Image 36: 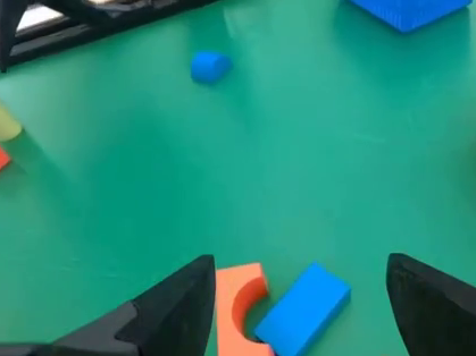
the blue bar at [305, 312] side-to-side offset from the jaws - right 0.013 m
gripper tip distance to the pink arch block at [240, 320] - 0.128 m
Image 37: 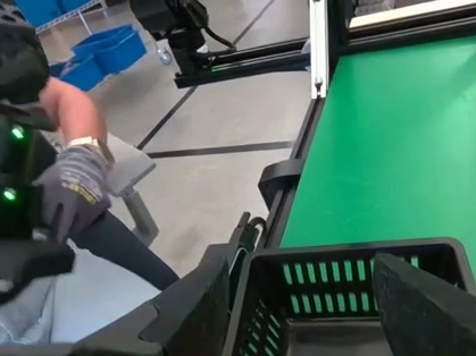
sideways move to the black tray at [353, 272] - right 0.039 m
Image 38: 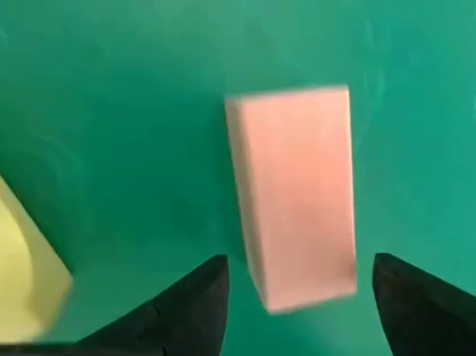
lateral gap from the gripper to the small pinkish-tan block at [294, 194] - left 0.004 m
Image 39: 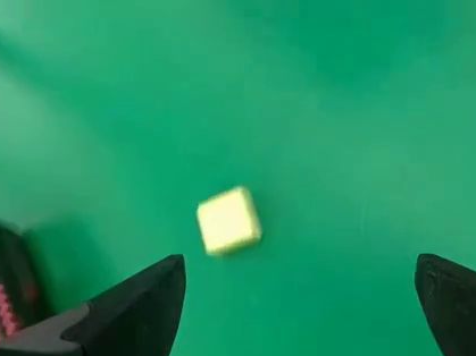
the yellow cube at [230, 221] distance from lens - 0.213 m
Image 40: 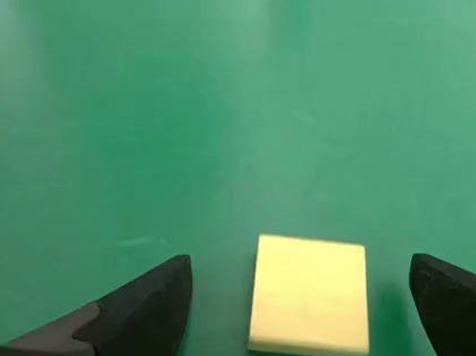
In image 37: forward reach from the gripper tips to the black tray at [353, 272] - 0.086 m
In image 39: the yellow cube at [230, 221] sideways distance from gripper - left 0.031 m
